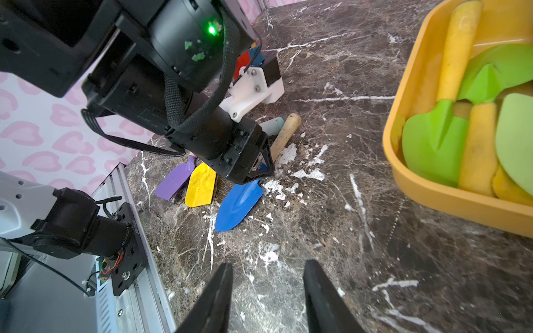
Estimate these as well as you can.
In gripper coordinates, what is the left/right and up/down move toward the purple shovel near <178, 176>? 7.2 in left and 4.1 in down
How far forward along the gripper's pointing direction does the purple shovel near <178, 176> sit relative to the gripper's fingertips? About 11.0 in
